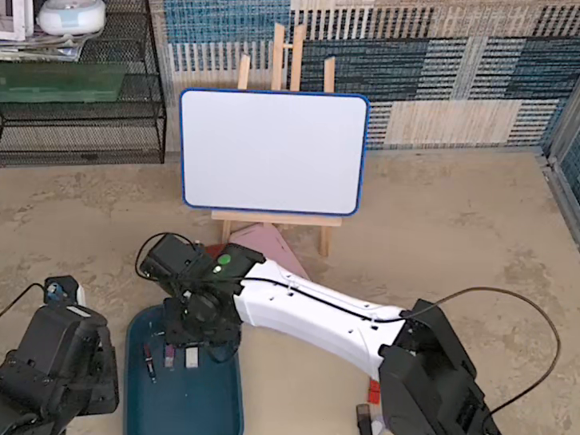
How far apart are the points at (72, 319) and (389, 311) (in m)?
0.300
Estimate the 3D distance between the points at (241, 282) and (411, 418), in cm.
22.0
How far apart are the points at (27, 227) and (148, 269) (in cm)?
48.1
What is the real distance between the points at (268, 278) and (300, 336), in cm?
7.1
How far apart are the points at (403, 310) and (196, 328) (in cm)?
29.9
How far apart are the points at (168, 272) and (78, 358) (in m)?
0.218
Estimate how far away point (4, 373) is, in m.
0.524
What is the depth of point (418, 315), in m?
0.580
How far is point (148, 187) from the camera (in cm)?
118.4
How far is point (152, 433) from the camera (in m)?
0.862
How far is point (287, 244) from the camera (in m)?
1.064
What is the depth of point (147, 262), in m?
0.751
